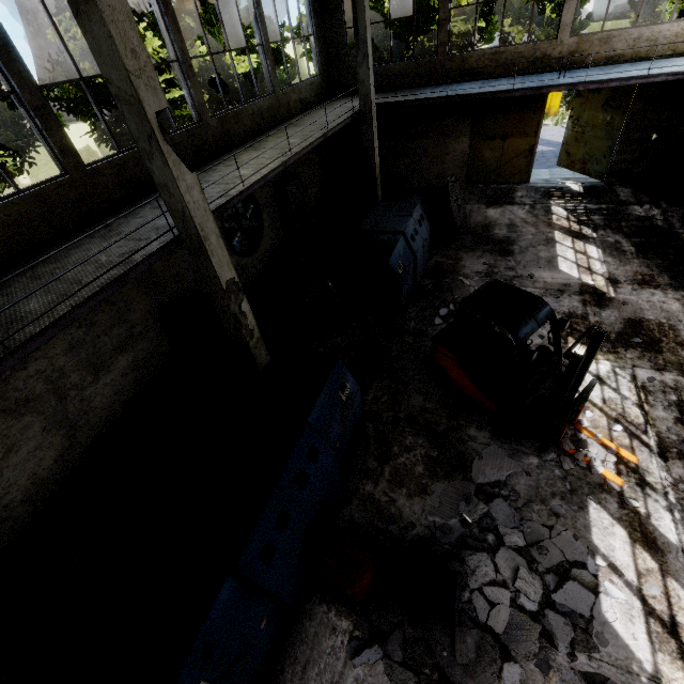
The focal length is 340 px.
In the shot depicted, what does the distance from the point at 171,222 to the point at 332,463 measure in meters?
5.34

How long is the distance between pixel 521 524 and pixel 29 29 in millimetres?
110622

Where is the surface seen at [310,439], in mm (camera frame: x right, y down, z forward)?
(-496, 1538, 5379)

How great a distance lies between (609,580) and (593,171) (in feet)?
53.3

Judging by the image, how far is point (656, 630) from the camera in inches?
175

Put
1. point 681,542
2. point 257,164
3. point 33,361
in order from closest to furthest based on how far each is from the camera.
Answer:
point 681,542 → point 33,361 → point 257,164

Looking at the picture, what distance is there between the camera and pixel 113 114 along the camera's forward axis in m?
14.2

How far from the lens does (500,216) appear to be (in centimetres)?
1355

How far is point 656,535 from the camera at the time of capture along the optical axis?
17.1 feet

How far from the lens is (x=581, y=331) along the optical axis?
8.45 meters

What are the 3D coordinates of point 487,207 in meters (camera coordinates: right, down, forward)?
(6.09, -5.59, 14.27)

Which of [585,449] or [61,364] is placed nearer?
[585,449]

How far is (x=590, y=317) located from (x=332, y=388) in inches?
283

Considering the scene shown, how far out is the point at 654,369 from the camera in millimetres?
7371

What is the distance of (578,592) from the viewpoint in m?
4.84

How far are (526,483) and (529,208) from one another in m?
11.7

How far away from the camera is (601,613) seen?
4.64 metres

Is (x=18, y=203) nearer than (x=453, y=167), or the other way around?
(x=18, y=203)

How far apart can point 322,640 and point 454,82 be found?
703 inches

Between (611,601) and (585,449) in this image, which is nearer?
(611,601)

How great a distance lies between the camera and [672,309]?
8578mm

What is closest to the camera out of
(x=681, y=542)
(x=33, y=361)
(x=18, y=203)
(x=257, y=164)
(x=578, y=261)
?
(x=681, y=542)

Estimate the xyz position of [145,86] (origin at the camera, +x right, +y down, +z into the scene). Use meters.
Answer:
(-2.64, -3.45, 4.61)
